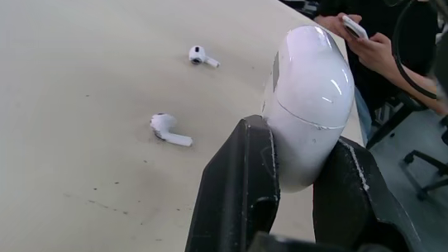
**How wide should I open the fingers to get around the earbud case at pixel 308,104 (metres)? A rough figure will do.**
0.02 m

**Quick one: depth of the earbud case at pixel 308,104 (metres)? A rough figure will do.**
0.08 m

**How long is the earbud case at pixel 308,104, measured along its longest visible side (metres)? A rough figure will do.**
0.04 m

